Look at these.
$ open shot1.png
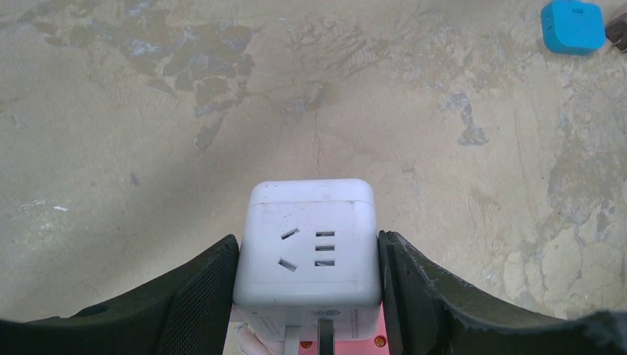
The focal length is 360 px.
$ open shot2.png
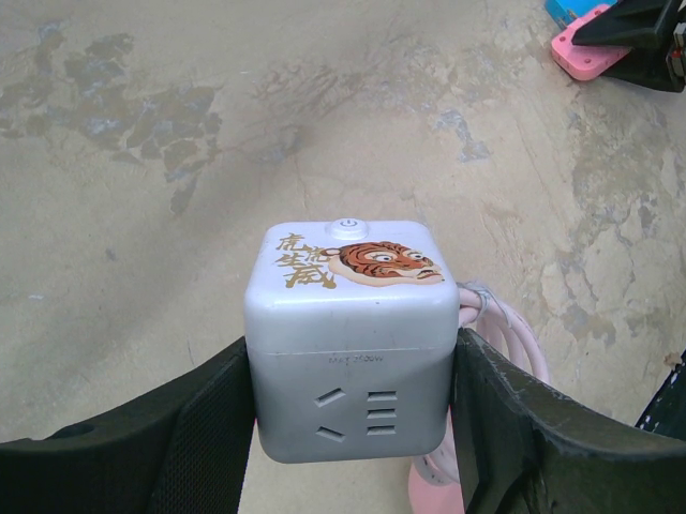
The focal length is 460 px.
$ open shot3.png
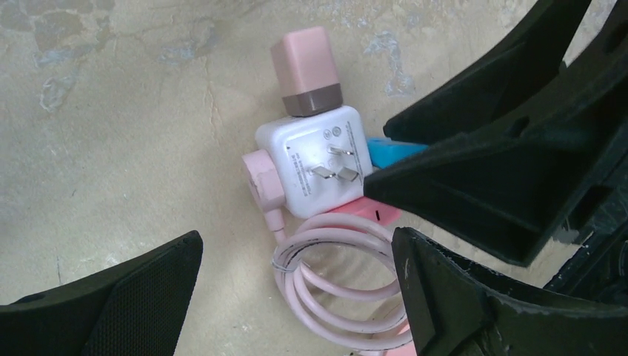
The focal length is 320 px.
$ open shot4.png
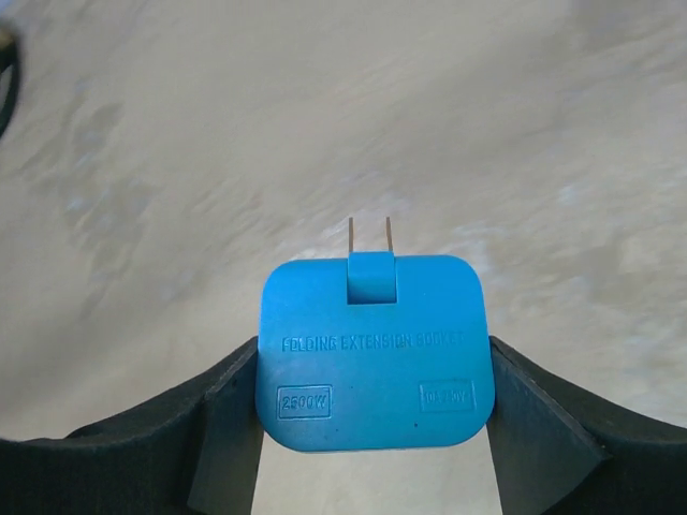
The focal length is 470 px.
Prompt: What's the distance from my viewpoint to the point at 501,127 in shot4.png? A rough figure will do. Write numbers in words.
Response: Twenty-four centimetres.

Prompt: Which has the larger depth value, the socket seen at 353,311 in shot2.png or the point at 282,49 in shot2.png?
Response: The point at 282,49 in shot2.png.

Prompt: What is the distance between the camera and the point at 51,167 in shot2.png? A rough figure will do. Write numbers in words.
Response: Thirty-six centimetres.

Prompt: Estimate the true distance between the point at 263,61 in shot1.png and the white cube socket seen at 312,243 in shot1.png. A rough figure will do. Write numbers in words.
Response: Twenty-two centimetres.

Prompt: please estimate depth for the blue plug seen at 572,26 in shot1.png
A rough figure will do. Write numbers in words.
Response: Thirty-six centimetres.

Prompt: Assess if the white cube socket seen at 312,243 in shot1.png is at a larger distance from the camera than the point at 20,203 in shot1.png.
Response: No.

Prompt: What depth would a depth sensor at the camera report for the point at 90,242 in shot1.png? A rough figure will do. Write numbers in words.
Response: Twenty-seven centimetres.

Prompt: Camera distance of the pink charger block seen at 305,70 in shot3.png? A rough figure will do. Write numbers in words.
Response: Seventeen centimetres.

